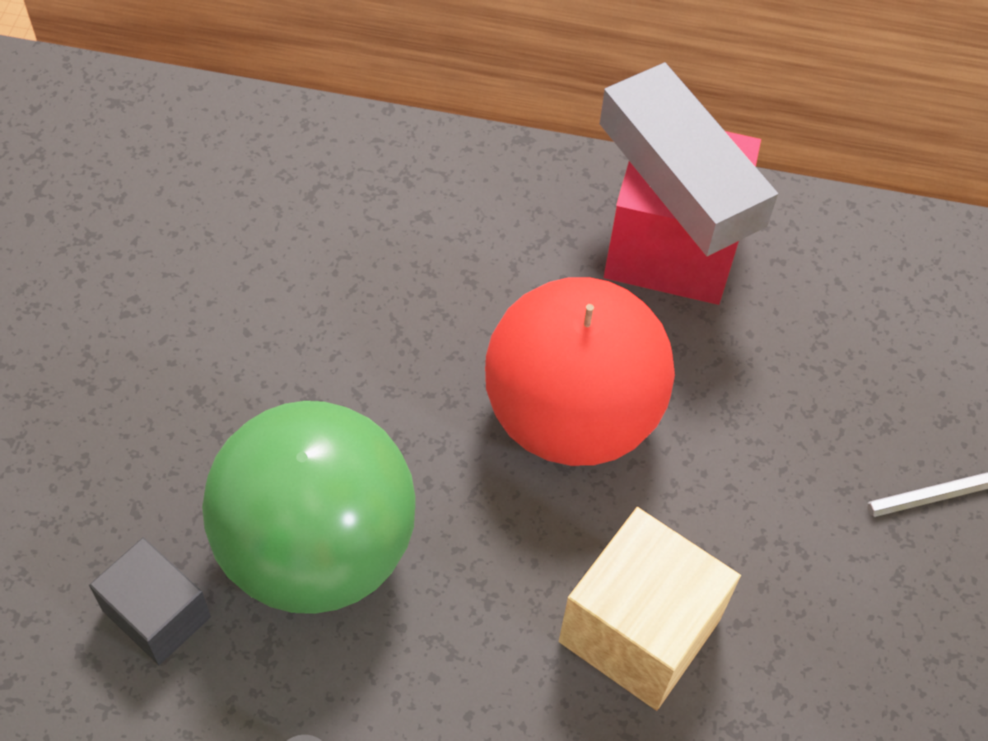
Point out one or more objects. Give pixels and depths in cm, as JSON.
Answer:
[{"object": "cube", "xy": [646, 608], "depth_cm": 44.7}, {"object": "ball", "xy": [309, 507], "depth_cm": 43.2}]

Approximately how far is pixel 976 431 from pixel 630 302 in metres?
0.146

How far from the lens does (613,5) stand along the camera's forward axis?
0.743 meters

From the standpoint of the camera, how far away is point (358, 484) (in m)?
0.438

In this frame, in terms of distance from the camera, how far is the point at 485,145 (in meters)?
0.592

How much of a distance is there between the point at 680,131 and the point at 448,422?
0.134 m

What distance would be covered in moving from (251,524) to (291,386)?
10.2 centimetres

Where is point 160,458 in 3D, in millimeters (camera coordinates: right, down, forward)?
(-119, 31, 511)

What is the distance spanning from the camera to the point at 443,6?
0.767 m

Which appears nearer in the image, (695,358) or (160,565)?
(160,565)

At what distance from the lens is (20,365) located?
529 mm

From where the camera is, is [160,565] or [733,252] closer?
[160,565]

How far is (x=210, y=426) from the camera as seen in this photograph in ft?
1.701

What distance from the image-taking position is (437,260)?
561 millimetres

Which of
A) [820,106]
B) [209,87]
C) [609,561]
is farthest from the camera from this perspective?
[820,106]

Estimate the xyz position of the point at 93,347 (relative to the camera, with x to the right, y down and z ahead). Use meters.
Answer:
(-0.149, -0.008, 0.534)

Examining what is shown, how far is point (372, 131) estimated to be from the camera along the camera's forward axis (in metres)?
0.593
